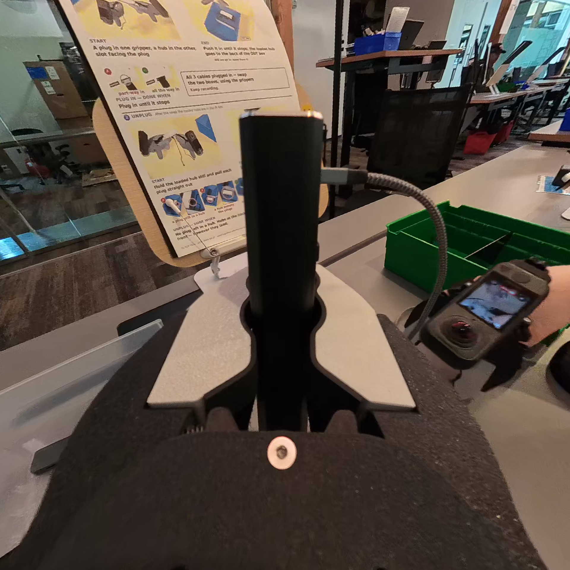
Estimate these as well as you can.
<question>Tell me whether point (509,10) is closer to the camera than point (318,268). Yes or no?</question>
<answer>no</answer>
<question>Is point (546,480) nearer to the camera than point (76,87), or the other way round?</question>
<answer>point (546,480)</answer>
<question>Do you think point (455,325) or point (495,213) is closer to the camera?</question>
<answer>point (455,325)</answer>
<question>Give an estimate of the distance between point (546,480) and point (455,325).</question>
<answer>about 217 millimetres</answer>
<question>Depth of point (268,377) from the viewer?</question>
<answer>about 96 millimetres</answer>
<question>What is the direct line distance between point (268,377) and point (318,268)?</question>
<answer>about 58 millimetres</answer>
